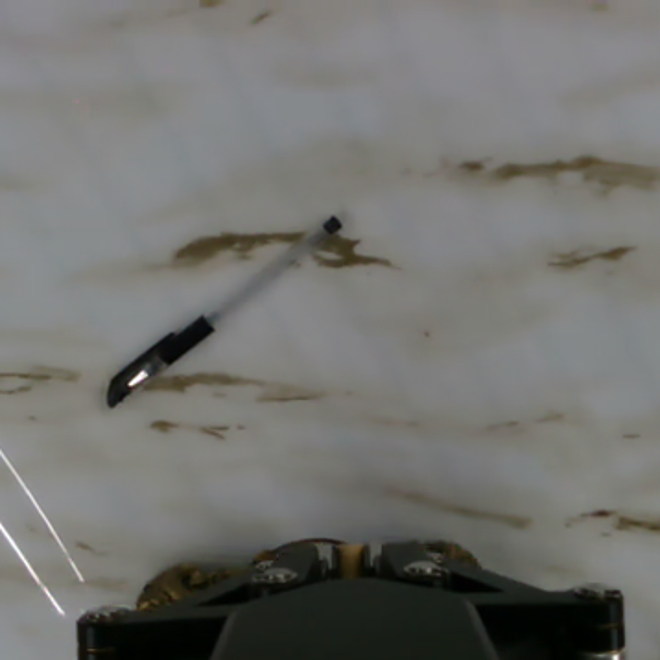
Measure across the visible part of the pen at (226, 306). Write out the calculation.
Real size: about 14.8 cm
Edge pixels: (108, 395), (339, 222)
Size in the image = sqrt((339 - 108)^2 + (395 - 222)^2) = 289 px
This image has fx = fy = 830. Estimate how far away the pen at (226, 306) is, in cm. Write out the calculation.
Distance from the camera = focal length * real size / size in the image = 830 * 14.8 / 289 = 42.5 cm
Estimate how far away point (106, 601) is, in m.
0.455
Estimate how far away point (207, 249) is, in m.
0.420
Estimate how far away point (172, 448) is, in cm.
44.1
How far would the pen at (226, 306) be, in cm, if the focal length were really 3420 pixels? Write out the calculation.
Distance from the camera = focal length * real size / size in the image = 3420 * 14.8 / 289 = 175.1 cm
